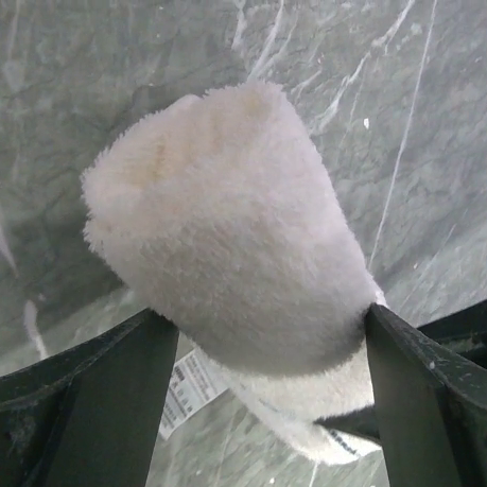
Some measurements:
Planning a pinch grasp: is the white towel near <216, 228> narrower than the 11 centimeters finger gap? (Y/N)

Y

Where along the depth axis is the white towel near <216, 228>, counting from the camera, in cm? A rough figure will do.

11 centimeters

